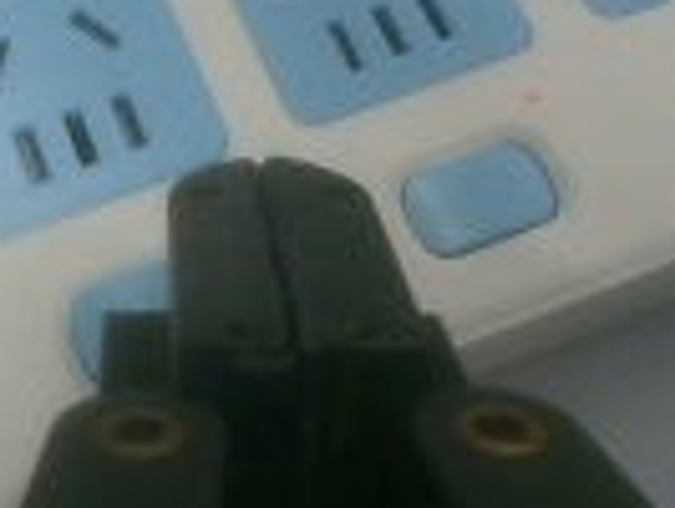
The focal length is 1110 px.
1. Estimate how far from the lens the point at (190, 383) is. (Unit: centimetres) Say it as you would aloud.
Eight centimetres.
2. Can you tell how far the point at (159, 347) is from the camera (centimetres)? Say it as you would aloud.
Nine centimetres.
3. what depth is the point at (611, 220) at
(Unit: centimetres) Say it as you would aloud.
Fourteen centimetres.
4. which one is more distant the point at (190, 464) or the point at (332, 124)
The point at (332, 124).
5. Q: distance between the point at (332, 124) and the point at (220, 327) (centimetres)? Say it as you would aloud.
Six centimetres.
